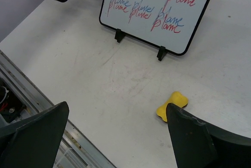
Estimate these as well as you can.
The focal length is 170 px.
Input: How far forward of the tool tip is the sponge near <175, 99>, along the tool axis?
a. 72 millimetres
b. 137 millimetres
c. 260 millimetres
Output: b
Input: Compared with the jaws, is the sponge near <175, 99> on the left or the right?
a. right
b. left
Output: a
